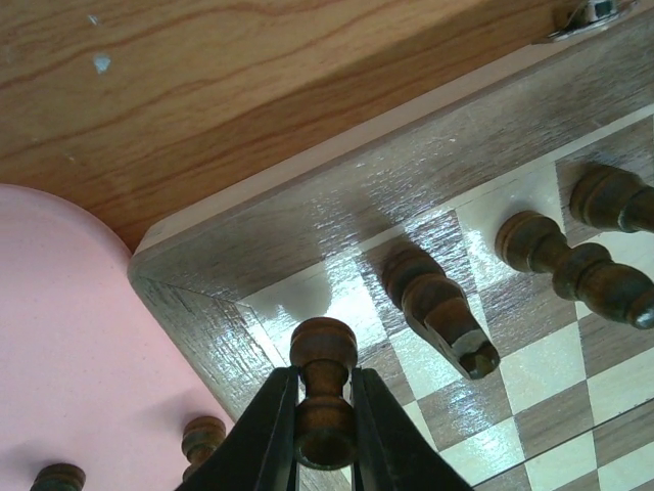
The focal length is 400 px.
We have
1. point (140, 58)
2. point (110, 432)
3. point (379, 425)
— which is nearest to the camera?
point (379, 425)

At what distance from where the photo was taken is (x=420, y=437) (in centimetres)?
6.1

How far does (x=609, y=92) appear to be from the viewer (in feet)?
0.34

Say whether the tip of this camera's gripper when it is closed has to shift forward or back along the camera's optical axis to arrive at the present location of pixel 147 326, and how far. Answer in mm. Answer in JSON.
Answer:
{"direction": "forward", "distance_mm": 32}

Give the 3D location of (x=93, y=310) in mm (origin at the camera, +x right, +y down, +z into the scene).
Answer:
(-70, 19, 122)

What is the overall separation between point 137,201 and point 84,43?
0.04m

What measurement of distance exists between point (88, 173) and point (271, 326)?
0.07m

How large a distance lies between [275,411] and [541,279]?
96mm

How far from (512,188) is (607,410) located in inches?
4.42

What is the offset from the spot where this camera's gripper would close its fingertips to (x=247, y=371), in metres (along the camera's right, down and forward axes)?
(-0.022, 0.001, 0.020)

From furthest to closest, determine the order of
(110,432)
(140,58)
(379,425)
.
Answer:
(110,432) > (140,58) > (379,425)

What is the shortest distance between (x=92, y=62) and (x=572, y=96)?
122mm

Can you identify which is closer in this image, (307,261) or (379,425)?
(379,425)

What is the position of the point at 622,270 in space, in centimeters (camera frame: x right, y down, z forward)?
(6.3, 0.5, 8.4)

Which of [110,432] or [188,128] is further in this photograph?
[110,432]

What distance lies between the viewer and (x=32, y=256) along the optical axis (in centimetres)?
11.2

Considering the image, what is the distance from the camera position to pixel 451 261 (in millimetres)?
114

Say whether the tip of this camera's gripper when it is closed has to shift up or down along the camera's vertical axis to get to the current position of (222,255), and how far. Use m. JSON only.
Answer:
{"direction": "up", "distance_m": 0.032}

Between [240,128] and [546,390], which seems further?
[546,390]

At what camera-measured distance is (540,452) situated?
159 mm

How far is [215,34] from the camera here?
102 millimetres

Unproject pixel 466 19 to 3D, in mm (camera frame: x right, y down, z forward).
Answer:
(41, -65, 113)

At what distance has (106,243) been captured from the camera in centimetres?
10.4

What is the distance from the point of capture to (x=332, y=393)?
0.267ft

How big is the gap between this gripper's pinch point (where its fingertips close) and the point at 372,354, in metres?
0.03

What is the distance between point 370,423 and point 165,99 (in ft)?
0.31

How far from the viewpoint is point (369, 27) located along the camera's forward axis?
0.11 meters
